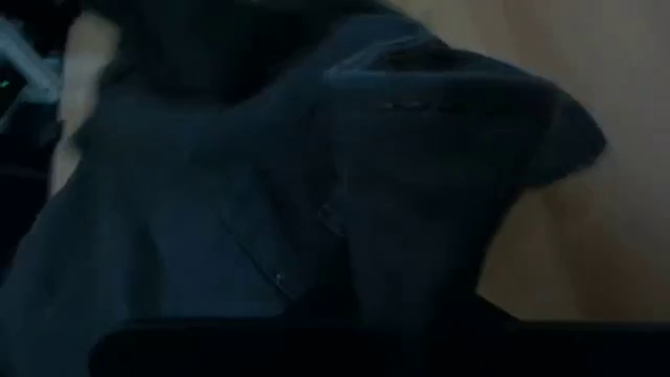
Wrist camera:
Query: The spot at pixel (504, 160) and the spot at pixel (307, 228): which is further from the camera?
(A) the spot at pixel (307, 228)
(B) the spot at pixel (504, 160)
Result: (A) the spot at pixel (307, 228)
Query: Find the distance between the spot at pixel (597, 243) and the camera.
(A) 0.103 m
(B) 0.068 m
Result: (A) 0.103 m
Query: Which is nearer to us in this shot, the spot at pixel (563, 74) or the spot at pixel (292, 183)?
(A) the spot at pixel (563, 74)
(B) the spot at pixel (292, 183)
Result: (A) the spot at pixel (563, 74)
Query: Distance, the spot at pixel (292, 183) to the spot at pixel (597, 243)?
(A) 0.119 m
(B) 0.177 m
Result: (A) 0.119 m
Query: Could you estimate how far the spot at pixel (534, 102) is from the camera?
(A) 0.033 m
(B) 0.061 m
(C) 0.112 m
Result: (C) 0.112 m
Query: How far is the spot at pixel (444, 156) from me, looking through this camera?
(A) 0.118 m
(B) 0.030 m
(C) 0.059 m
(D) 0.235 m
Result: (A) 0.118 m
